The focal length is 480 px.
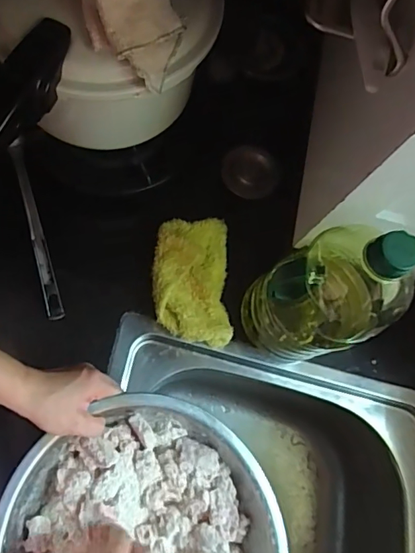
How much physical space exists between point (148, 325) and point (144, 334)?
0.013 metres

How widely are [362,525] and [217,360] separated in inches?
13.26

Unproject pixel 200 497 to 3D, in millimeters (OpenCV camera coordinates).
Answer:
(-15, 220, 552)

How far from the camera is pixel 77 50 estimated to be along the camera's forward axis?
0.424 m

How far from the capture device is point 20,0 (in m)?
0.414

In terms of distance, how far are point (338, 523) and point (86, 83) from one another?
0.708 m

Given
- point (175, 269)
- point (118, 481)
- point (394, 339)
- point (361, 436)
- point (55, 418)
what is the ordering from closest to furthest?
point (55, 418) < point (118, 481) < point (175, 269) < point (394, 339) < point (361, 436)

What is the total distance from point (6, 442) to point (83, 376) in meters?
0.285

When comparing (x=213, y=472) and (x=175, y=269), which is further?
(x=175, y=269)

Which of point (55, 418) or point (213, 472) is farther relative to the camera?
point (213, 472)

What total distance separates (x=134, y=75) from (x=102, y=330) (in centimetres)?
35.3

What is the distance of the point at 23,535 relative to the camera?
52.0cm

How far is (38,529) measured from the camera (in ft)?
1.700

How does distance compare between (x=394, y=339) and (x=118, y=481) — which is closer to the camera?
(x=118, y=481)

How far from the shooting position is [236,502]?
1.885 feet

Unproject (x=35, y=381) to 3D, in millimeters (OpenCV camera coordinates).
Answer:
(-174, 100, 481)

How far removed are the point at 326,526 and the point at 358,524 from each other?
4.4cm

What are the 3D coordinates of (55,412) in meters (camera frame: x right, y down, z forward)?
(-0.153, 0.128, 0.483)

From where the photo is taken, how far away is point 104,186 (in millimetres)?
686

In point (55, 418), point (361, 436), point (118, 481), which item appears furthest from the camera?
point (361, 436)

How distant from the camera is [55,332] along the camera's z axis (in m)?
0.645

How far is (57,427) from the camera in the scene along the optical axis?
0.488m

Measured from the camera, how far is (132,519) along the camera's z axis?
21.75 inches
